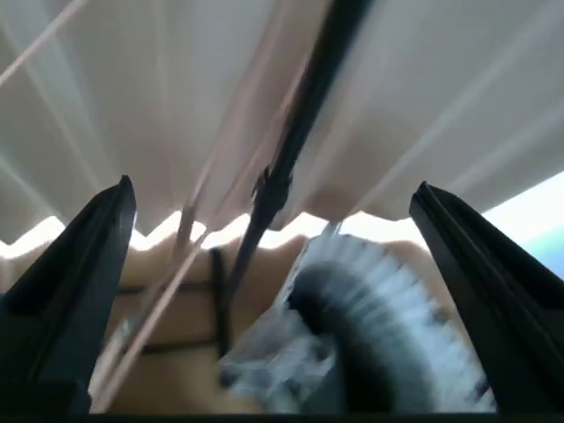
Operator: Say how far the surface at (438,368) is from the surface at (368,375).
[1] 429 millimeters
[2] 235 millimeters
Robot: 2
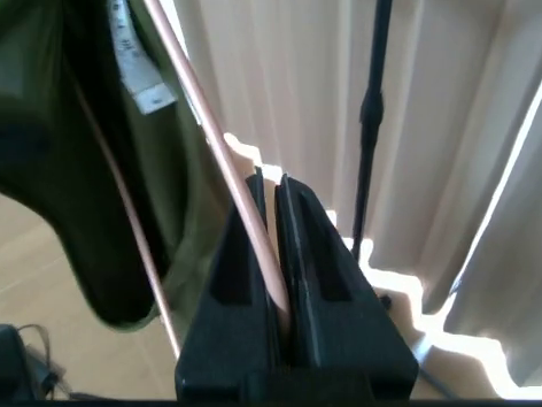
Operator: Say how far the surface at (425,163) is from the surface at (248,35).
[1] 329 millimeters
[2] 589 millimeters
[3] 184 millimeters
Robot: 2
